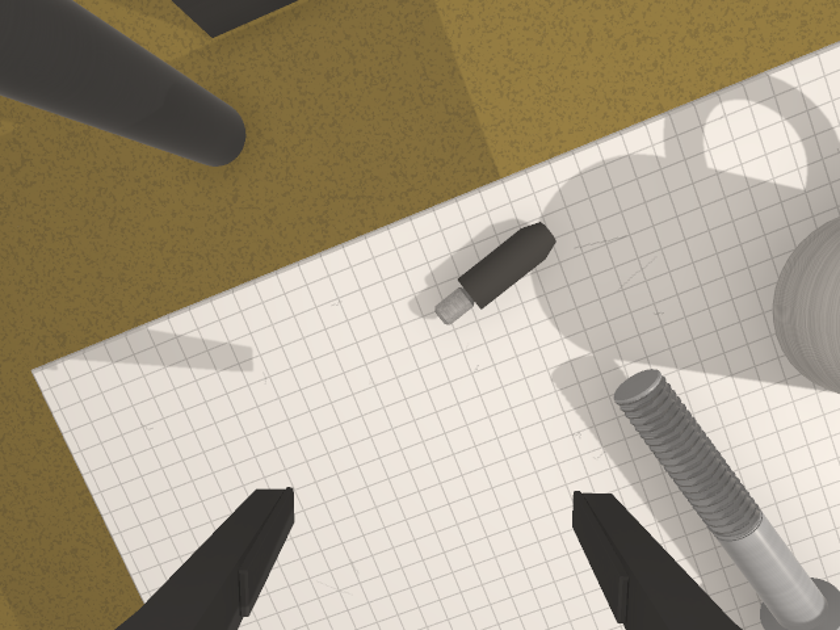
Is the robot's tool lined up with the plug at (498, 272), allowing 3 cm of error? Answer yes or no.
no

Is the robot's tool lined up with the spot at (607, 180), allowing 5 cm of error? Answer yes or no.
no

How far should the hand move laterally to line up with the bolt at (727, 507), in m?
right: 0.106 m

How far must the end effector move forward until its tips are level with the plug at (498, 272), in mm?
84 mm

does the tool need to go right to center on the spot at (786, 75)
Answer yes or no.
yes

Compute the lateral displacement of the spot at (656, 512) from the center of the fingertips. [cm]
right: 9.0 cm

